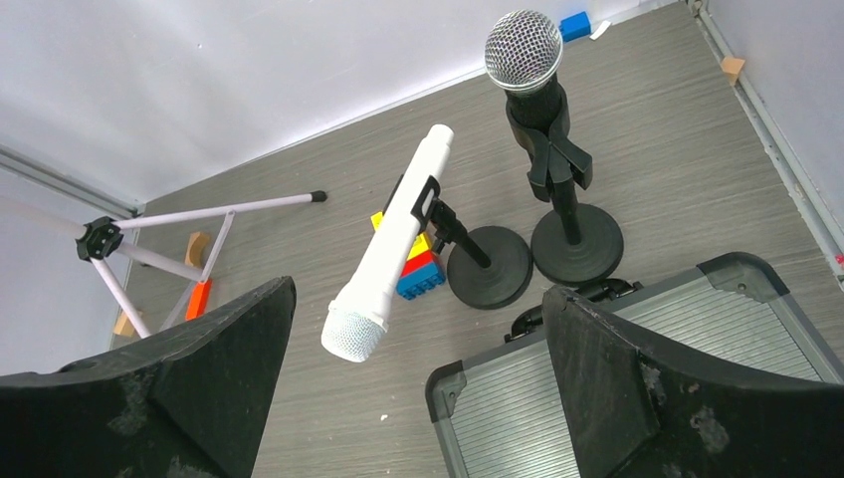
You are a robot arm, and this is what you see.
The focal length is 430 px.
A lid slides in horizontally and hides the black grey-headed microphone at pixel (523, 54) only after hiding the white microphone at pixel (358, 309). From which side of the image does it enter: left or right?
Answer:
Left
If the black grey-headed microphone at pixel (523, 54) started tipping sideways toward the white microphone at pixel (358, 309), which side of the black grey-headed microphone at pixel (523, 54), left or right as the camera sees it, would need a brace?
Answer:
Left
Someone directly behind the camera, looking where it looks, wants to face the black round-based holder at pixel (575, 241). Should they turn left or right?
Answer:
Right
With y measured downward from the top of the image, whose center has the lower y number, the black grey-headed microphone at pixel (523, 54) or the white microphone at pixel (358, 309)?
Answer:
The black grey-headed microphone
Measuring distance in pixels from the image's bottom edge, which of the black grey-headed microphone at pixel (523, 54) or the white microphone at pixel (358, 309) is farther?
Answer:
The black grey-headed microphone
